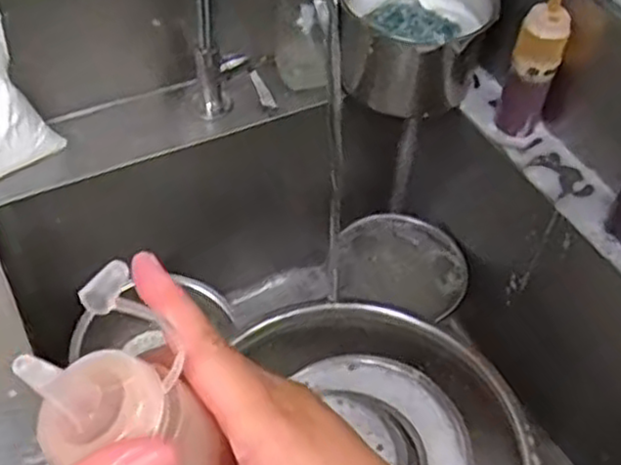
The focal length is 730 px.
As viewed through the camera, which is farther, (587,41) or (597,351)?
(597,351)

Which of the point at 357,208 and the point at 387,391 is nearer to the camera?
the point at 387,391

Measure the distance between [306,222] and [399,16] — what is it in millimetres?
341

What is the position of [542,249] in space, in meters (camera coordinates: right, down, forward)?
(0.257, 0.019, 0.798)

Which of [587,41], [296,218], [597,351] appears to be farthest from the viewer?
[296,218]

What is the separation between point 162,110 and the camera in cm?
82.8

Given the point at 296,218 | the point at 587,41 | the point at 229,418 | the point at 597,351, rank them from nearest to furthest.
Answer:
the point at 229,418 < the point at 587,41 < the point at 597,351 < the point at 296,218

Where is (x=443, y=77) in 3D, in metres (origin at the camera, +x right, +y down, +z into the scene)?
(0.149, -0.174, 0.808)

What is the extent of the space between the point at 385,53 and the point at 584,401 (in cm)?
45.6

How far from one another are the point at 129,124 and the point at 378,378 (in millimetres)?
399

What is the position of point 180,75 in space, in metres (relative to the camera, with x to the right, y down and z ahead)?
(-0.145, -0.176, 0.820)

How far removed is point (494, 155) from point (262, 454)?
24.62 inches

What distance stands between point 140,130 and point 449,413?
467mm

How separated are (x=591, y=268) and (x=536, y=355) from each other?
0.183 metres

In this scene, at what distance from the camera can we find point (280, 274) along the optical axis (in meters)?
1.033

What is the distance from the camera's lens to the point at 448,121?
866 mm

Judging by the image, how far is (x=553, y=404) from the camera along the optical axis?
2.888 feet

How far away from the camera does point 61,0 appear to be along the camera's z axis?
750 mm

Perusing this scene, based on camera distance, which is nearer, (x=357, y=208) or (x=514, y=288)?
(x=514, y=288)

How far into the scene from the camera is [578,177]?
0.777 metres

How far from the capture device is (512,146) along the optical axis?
2.608ft

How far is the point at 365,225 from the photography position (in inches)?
37.88

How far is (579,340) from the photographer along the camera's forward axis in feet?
2.611
